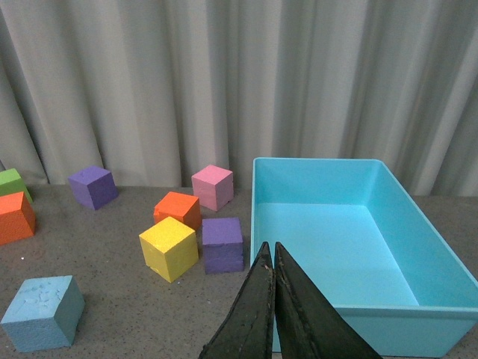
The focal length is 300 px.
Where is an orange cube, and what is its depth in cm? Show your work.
Pixel: (17, 215)
Opposite edges: (17, 192), (17, 239)
Apparent span = 239 - 192 = 47 px
True span: about 8.5 cm
Distance = focal length * true span / apparent span = 300 * 8.5 / 47 = 54.3 cm
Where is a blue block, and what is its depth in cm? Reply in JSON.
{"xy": [40, 319], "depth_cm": 32.4}
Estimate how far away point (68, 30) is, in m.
0.536
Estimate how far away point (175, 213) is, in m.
0.484
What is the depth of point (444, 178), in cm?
66.7
